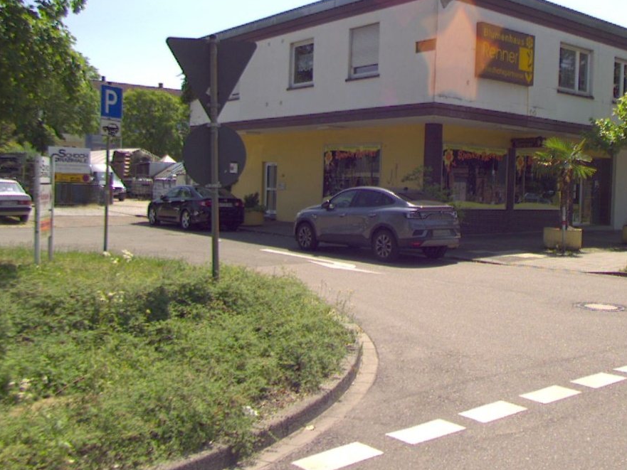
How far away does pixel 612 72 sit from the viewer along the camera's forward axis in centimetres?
2251

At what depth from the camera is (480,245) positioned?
59.1 ft

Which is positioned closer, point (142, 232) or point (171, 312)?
point (171, 312)

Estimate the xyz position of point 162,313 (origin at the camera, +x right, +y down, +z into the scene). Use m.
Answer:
(-1.20, 0.61, 5.84)

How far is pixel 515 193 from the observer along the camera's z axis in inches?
957

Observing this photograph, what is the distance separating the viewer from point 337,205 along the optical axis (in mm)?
16446

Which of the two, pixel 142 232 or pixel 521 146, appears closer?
pixel 142 232

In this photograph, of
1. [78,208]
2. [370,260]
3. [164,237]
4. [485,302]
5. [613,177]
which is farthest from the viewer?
[78,208]

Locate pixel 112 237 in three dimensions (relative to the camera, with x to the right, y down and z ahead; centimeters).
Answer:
(-545, 4, 1976)

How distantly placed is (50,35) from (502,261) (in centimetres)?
1002

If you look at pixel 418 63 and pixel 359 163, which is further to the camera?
pixel 359 163

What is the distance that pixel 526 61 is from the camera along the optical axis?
19.6m

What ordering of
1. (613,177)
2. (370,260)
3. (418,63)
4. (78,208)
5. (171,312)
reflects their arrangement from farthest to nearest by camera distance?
(78,208) → (613,177) → (418,63) → (370,260) → (171,312)

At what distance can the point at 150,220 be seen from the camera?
2525 centimetres

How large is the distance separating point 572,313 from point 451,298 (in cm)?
176

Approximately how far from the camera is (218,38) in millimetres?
6579

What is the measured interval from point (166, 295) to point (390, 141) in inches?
670

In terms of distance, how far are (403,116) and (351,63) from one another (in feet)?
8.00

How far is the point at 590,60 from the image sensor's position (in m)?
22.0

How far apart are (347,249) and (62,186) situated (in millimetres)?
22452

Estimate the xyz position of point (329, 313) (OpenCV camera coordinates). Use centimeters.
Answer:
(19, 84, 798)

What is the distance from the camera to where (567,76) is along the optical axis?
21.8 meters

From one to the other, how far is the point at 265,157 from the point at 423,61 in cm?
1128
